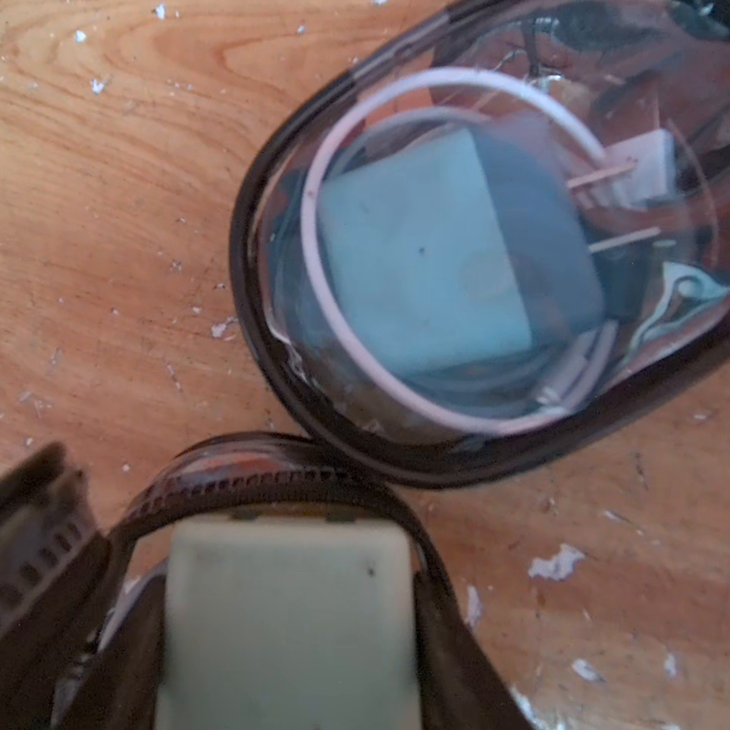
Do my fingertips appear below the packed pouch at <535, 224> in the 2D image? yes
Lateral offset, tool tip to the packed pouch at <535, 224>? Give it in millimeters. right 42 millimeters
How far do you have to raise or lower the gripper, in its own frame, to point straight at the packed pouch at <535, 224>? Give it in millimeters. up 60 millimeters
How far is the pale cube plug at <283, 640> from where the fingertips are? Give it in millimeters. 19 millimeters
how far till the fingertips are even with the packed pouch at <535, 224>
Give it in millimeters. 26 millimeters
